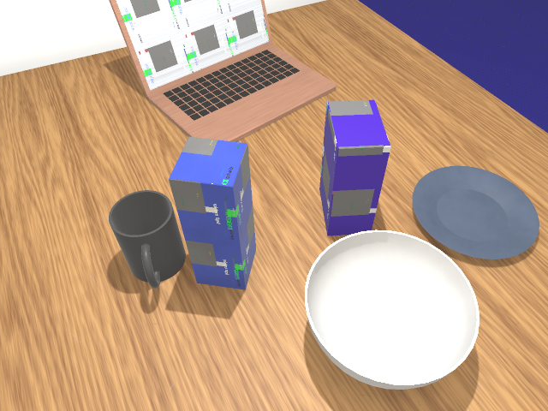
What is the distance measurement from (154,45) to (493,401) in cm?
80.0

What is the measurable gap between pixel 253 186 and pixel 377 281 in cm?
26.2

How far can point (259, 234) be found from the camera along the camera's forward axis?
0.675m

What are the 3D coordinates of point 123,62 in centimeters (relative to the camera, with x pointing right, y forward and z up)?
(-32.6, 99.7, 31.1)

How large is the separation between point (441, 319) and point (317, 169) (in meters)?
0.329

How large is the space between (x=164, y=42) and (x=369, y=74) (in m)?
0.426

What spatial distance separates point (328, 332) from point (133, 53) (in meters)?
0.623

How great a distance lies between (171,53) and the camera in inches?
35.04

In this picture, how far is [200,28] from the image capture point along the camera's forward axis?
35.73 inches

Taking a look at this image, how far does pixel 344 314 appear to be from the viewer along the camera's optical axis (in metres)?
0.577

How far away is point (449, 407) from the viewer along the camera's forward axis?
1.651 ft

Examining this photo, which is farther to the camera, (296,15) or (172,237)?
(296,15)

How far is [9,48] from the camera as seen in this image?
93.8 centimetres

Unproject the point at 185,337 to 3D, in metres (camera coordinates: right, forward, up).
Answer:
(-0.111, 0.569, -0.166)

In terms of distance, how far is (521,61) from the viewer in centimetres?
219.5

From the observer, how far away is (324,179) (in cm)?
66.3

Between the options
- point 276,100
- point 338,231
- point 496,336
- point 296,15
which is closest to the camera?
point 496,336

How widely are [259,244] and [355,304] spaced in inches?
6.54

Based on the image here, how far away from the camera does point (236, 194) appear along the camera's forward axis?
483 mm

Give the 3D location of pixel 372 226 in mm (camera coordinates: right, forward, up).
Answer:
(146, 658, -31)

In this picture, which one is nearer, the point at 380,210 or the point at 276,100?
the point at 380,210

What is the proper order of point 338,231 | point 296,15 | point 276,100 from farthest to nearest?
1. point 296,15
2. point 276,100
3. point 338,231

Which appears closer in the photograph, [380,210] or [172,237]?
[172,237]
